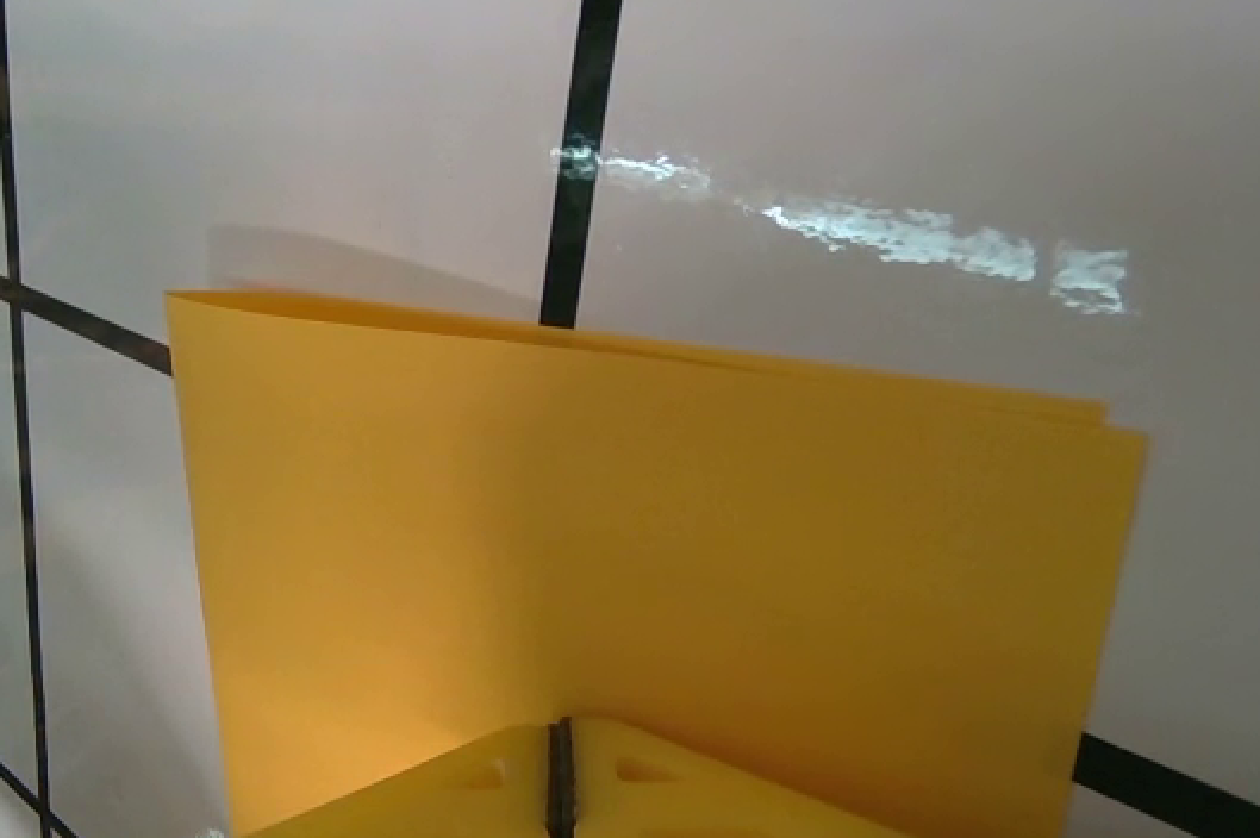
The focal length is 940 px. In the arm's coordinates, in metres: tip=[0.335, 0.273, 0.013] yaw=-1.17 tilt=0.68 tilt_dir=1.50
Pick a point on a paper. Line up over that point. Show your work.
Paper: at (832, 577)
Where the gripper would land: (575, 764)
Offset right in the picture ≈ 0.026 m
Offset up in the picture ≈ 0.024 m
Picture right, in the arm's axes = (cos(yaw), sin(yaw)) = (cos(-1.17), sin(-1.17)) = (0.390, -0.921)
Picture up, in the arm's axes = (-sin(yaw), cos(yaw)) = (0.921, 0.390)
Move = offset right × picture right + offset up × picture up = 0.026 × (0.390, -0.921) + 0.024 × (0.921, 0.390) = (0.032, -0.015) m
Target = tip + move = (0.335, 0.273) + (0.032, -0.015) = (0.367, 0.258) m
Distance to move = √(0.032² + (-0.015)²) = 0.035 m
Lined up to begin with (within 0.02 m)? 0.035 ≥ 0.02, so no
